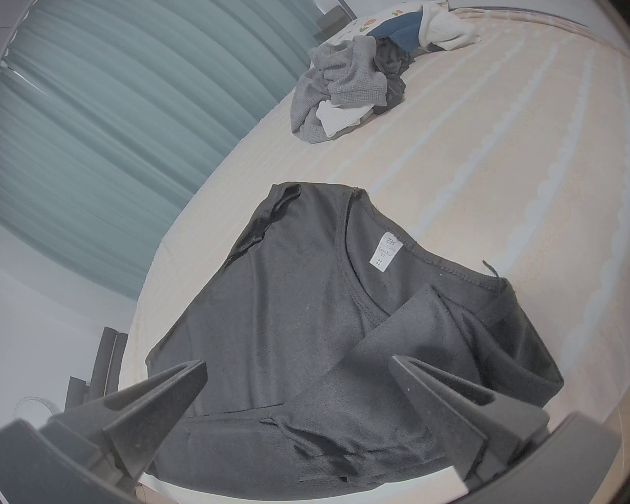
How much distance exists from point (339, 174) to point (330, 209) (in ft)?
0.23

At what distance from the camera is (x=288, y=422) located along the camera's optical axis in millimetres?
131

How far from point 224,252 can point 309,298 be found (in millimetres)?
267

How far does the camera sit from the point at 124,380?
0.48 meters

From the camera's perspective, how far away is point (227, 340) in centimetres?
24.6

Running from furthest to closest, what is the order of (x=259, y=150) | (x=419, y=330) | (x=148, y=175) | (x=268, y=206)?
(x=148, y=175)
(x=259, y=150)
(x=268, y=206)
(x=419, y=330)

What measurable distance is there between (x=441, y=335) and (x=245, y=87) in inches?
64.01

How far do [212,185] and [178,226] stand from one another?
36.2 centimetres

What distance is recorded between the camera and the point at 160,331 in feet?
1.41

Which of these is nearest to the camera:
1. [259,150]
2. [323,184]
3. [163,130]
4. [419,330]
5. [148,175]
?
[419,330]

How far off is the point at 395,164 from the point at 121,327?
2.73 meters

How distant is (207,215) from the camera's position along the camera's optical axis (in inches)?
25.06

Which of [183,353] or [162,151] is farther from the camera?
[162,151]

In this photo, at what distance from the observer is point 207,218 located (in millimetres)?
614

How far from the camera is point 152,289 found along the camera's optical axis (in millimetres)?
723

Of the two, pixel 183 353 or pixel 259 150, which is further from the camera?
pixel 259 150

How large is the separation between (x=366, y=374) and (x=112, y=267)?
8.273 ft

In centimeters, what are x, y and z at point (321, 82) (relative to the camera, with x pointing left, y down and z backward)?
(-2.3, -34.5, -34.1)

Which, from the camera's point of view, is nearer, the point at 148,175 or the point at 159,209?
the point at 148,175

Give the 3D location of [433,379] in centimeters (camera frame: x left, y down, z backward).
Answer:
(-4.9, 5.0, -6.6)

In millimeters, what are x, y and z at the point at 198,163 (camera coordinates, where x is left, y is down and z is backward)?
(857, -685, -1291)

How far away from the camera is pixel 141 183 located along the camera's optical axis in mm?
1182

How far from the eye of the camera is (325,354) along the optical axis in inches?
6.43
